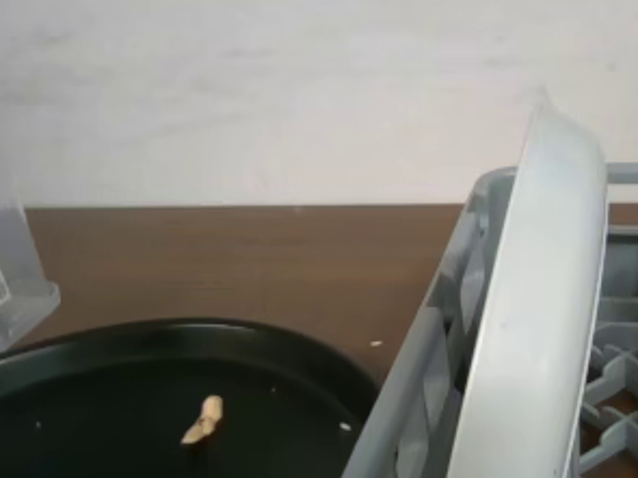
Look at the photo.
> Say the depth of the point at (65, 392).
about 46.1 centimeters
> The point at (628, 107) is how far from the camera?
about 54.6 centimeters
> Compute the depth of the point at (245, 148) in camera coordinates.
about 69.5 centimeters
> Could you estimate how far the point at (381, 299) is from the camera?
about 50.6 centimeters
